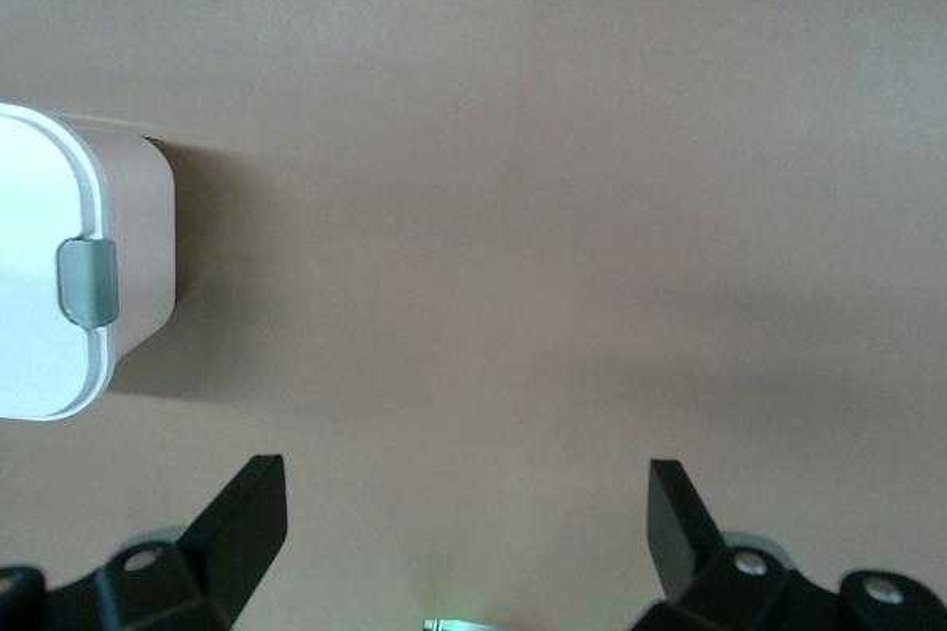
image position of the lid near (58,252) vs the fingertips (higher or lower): higher
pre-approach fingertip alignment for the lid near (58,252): left 30.8 centimetres / up 2.8 centimetres
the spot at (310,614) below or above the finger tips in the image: below
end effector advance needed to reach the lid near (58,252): 27.4 centimetres
